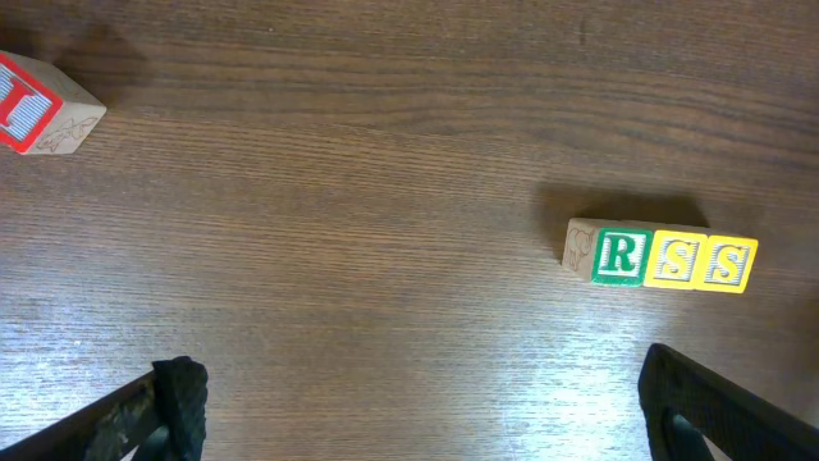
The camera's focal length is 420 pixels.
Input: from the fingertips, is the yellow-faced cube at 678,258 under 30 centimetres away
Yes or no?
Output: Yes.
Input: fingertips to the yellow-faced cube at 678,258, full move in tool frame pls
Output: 14.0 centimetres to the right / 3.4 centimetres down / 11.6 centimetres forward.
